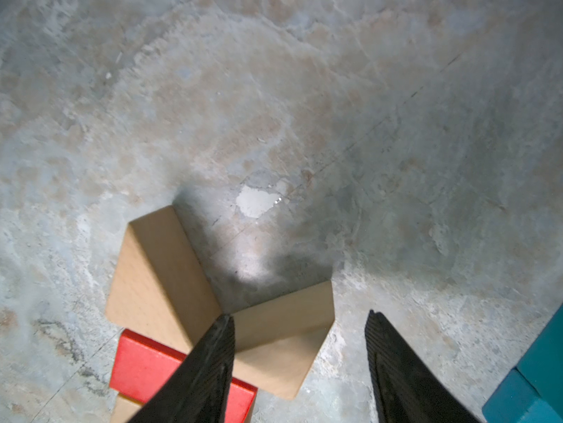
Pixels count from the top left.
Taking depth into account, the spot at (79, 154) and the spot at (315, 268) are 12 centimeters apart.
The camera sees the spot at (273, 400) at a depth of 13 centimeters.
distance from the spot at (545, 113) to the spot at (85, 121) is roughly 20 centimeters
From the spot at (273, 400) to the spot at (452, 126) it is 15 centimeters.
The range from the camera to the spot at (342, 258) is 11 centimeters.
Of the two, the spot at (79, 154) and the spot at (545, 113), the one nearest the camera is the spot at (545, 113).
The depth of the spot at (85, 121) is 11 centimeters.
